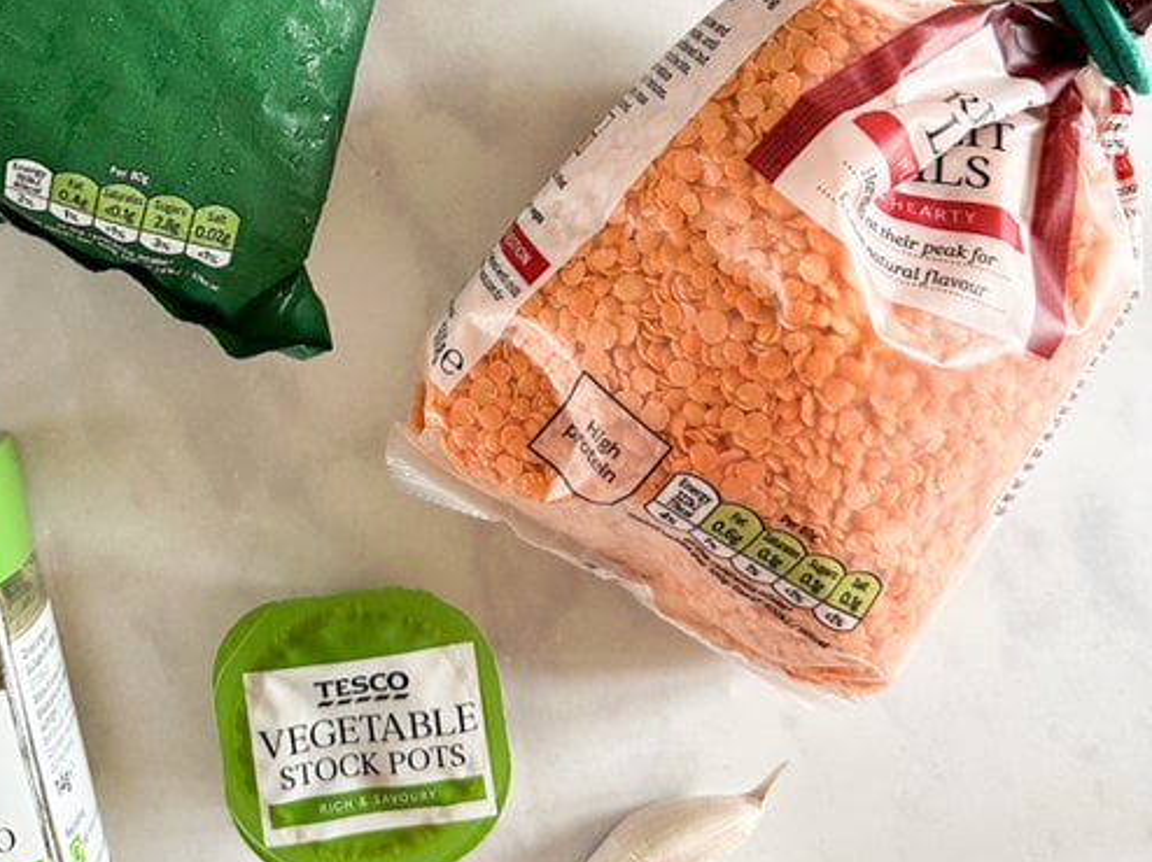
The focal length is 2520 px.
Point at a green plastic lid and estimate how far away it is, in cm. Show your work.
Position in the image: (360, 735)
Edge pixels: (264, 604), (453, 860)
Apparent size = sqrt((453 - 264)**2 + (860 - 604)**2) = 318 px
True size ~ 5.9 cm
Distance = focal length * true size / apparent size = 2520 * 5.9 / 318 = 46.8 cm
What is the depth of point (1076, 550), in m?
0.47
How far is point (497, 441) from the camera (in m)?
0.42
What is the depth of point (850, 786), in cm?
47.4
